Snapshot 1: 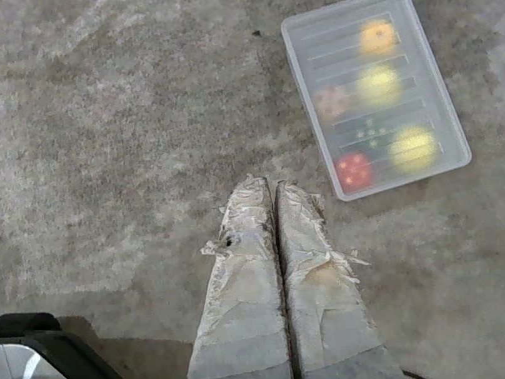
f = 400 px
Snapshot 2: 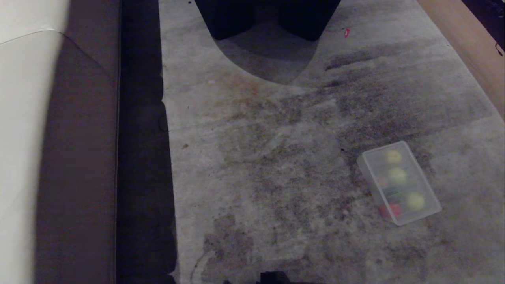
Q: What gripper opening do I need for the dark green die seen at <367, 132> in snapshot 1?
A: 4.9 cm
